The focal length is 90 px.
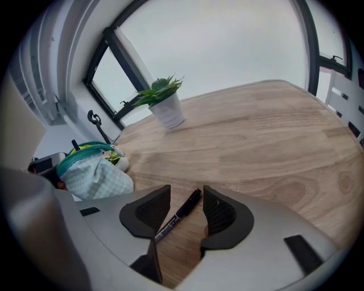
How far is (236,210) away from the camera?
0.169ft

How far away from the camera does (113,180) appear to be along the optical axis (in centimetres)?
13.3

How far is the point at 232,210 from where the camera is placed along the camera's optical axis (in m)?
0.05

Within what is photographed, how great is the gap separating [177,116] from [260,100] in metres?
0.27

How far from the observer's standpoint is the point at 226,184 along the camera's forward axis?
111 mm

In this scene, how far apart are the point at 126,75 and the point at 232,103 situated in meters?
1.10

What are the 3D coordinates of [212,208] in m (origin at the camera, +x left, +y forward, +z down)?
(-0.030, 0.078, 0.069)

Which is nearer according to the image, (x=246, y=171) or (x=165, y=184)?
(x=246, y=171)

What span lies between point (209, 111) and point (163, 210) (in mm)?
278

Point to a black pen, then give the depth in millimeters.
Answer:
(184, 208), 103 millimeters

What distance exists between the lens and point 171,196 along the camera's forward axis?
0.13 metres

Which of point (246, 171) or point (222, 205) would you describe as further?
point (246, 171)

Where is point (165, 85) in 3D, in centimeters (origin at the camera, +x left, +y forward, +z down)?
(6.2, 22.9, -18.1)

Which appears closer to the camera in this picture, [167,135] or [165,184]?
[165,184]

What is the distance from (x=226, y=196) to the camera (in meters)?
0.07

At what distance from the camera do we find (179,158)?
18.5 centimetres

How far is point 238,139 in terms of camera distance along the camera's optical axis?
0.497ft

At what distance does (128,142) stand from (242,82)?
959 mm
